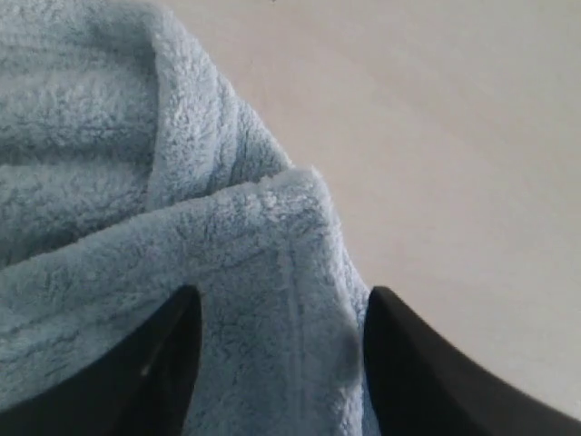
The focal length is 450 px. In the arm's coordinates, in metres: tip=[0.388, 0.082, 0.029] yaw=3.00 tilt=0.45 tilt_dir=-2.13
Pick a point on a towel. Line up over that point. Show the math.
Towel: pixel (271, 272)
Spot straight below the gripper: (278, 309)
Gap right in the image ≈ -0.003 m
Gap up in the image ≈ 0.011 m
Image right, in the arm's axes = (cos(yaw), sin(yaw)) = (cos(3.00), sin(3.00)) = (-0.990, 0.141)
Image up, in the arm's axes = (-sin(yaw), cos(yaw)) = (-0.141, -0.990)
Move = gap right × image right + gap up × image up = -0.003 × (-0.990, 0.141) + 0.011 × (-0.141, -0.990) = (0.001, -0.011) m
Goal = tip + move = (0.388, 0.082) + (0.001, -0.011) = (0.389, 0.071) m
Length of the move = √(0.001² + (-0.011)²) = 0.011 m
Already lined up (within 0.02 m)? 0.011 < 0.02, so yes
